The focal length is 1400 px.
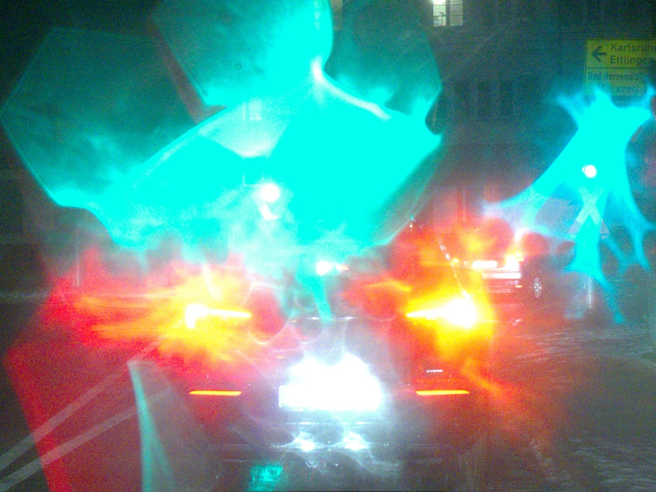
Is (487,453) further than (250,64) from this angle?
No

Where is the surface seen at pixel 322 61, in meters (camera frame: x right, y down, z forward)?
(-0.20, -6.35, 48.74)

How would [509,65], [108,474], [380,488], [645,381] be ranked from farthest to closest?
[509,65] → [645,381] → [108,474] → [380,488]

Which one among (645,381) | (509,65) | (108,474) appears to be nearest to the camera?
(108,474)

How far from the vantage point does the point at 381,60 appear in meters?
48.3

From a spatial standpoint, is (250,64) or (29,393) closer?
(29,393)

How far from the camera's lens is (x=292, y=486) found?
7213 millimetres

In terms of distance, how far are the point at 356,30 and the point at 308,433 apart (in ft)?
138

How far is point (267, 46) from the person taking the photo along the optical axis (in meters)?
49.1

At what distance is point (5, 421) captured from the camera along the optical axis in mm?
11700

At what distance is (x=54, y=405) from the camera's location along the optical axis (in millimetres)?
12629

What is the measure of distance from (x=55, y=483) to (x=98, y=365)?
7.63 m

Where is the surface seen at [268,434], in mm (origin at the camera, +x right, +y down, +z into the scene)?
(-305, 961, 7222)

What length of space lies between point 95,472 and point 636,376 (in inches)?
250

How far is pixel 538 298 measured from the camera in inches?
997

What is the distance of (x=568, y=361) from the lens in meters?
15.5

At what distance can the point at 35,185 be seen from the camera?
4949 centimetres

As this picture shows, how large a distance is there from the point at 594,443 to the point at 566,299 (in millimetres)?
15864

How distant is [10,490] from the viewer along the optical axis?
8.35 m

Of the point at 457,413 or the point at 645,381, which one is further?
the point at 645,381

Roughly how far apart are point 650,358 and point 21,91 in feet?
184

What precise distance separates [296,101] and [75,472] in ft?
132

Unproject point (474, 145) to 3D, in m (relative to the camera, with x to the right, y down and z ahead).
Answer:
(4.96, -3.37, 47.60)
